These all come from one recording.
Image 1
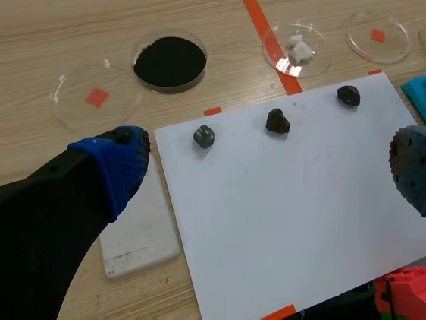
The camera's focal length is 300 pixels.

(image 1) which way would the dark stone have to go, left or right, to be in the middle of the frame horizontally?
left
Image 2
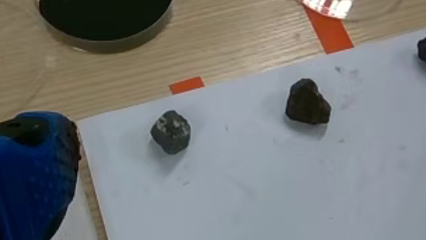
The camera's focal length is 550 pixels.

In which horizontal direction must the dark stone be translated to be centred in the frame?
left
